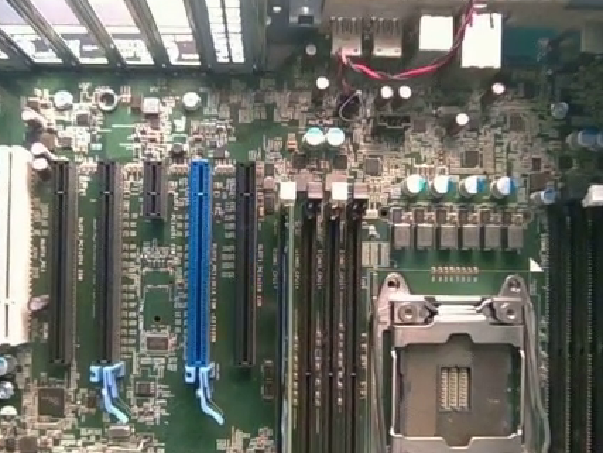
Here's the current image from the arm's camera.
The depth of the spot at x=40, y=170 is 24.1 cm.
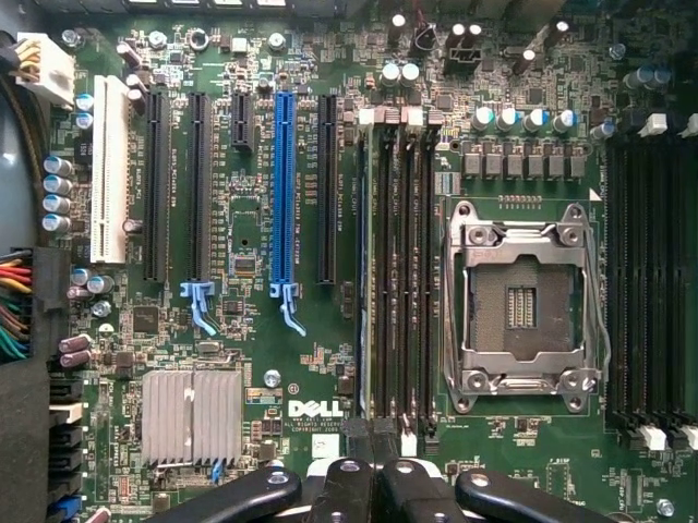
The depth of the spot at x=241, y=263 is 21.0 cm.
